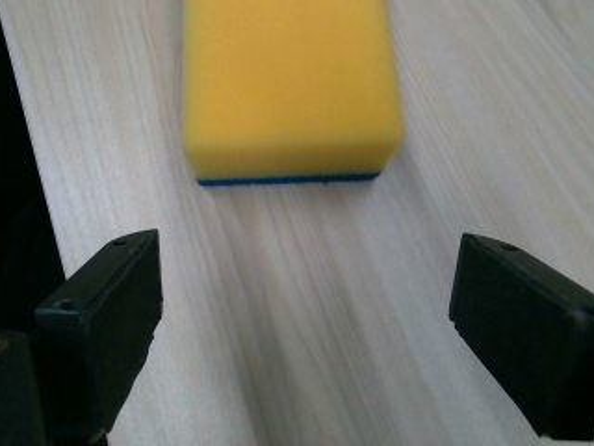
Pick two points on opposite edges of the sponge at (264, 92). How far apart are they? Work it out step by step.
Actual size ≈ 6.8 cm
Edge pixels: (182, 92), (398, 92)
Size in the image = 398 − 182 = 216 px
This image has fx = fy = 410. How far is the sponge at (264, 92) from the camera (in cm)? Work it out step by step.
Distance = focal length × actual size ÷ size in the image = 410 × 6.8 ÷ 216 = 12.9 cm
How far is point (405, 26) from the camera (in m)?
0.17
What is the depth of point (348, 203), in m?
0.15
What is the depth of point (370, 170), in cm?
14.4
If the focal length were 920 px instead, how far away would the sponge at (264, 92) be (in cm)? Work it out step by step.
Distance = focal length × actual size ÷ size in the image = 920 × 6.8 ÷ 216 = 29.0 cm
